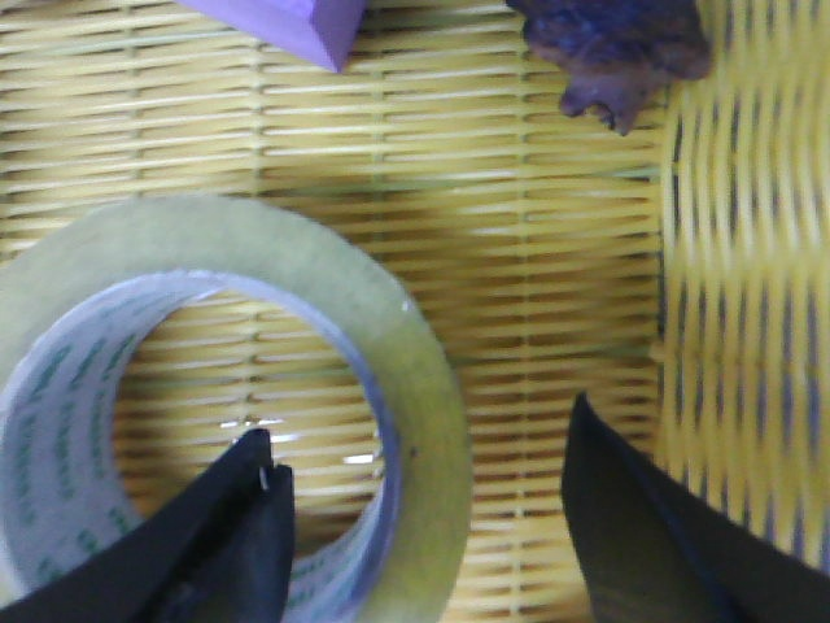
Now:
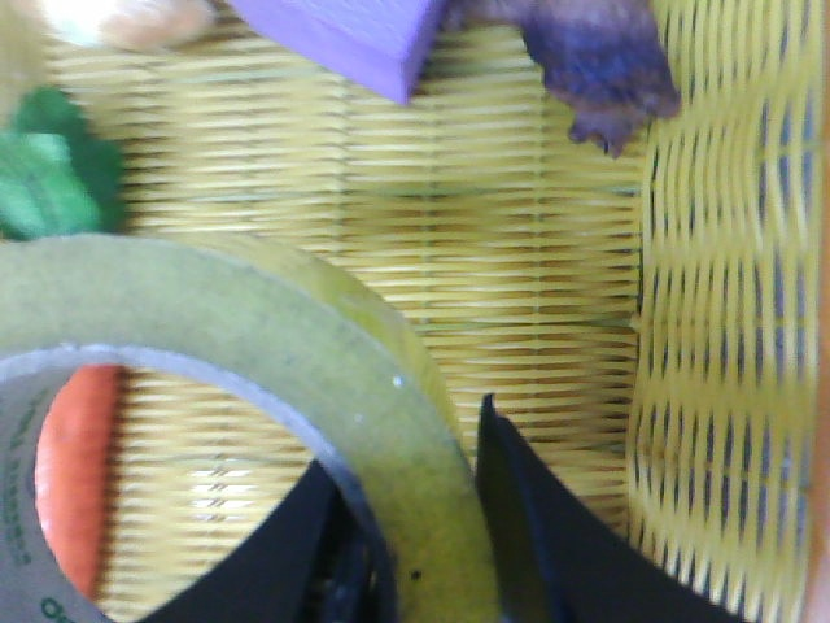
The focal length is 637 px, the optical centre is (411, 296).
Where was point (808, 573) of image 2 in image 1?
out of view
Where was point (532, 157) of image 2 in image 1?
[513, 136]
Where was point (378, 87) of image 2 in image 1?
[298, 48]
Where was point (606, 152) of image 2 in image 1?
[611, 127]
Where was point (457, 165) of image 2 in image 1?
[414, 151]
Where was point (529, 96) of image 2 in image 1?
[507, 55]
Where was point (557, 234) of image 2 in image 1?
[549, 237]
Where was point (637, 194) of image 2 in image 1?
[655, 179]
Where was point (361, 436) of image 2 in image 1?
moved
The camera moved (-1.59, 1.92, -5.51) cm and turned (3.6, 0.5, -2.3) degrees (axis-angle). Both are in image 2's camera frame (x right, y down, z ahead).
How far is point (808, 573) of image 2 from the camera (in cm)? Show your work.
Match in image 1: out of view, so can't triangulate
Depth ~ 17.0 cm
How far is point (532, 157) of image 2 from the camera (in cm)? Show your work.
Match in image 1: (513, 136)
Lens distortion: small
Corrected for the turn = (513, 136) rotated by (-3.6, -0.5, 2.3) degrees = (511, 182)
Disparity in y = 182 - 157 = 25 px
Pixels from centre = 182 - 296 = -114 px
Depth = (focal length * move down - pixels from centre * move ahead) / disparity = (637 * 1.92 - (-114) * (-5.51)) / 25 = (1223.04 - 628.14) / 25 = 594.9 / 25 = 23.8 cm
